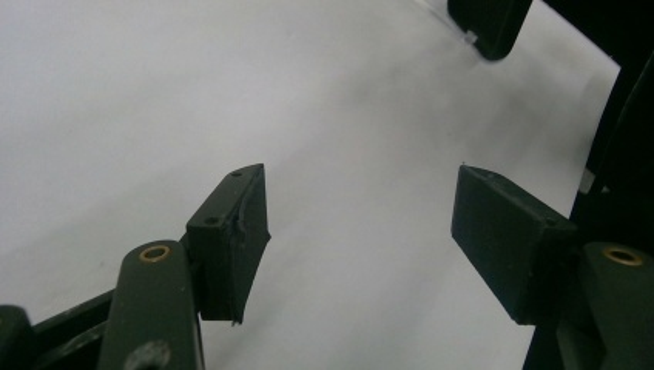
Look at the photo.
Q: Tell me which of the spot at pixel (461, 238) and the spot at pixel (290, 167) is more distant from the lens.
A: spot at pixel (290, 167)
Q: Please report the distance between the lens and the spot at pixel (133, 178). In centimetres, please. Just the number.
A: 15.6
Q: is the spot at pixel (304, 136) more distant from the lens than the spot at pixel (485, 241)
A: Yes.
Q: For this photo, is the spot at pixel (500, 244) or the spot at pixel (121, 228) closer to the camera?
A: spot at pixel (500, 244)
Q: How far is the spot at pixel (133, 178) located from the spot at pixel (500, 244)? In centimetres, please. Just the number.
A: 15.4
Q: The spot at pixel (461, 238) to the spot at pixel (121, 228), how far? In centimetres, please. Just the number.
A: 13.8
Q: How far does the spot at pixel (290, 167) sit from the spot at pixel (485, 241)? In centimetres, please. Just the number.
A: 12.1
